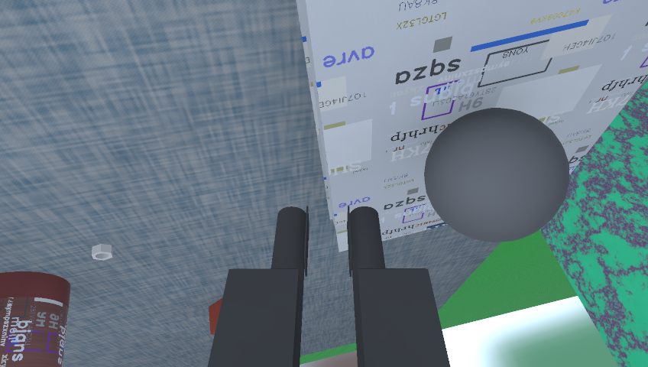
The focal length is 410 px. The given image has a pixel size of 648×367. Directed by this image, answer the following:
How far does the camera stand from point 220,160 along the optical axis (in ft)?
0.621

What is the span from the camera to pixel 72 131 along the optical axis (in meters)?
0.155

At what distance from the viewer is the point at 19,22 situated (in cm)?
11.7

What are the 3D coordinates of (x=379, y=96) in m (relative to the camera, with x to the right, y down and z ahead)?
(0.019, -0.030, 0.142)

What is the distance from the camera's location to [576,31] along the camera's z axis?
138 millimetres

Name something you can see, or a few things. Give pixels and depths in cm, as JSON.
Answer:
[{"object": "ball", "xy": [497, 175], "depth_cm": 13.2}, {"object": "book", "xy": [451, 74], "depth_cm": 14.1}, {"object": "nut", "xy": [102, 251], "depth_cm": 22.2}]

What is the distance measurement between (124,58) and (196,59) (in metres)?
0.022

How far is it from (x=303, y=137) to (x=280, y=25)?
0.061m

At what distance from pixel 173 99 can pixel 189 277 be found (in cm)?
17.1

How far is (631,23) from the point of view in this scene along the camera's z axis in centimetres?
14.1

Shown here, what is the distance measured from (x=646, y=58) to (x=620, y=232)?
3.172 feet

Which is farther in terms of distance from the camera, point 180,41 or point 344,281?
point 344,281

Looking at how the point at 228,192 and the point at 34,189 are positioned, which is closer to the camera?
the point at 34,189

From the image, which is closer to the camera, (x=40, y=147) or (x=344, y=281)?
(x=40, y=147)

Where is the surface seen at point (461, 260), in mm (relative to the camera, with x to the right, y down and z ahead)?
(137, 76, 404)

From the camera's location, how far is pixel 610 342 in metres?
1.022

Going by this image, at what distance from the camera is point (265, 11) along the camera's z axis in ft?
0.433

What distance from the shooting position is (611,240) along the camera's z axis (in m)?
0.963
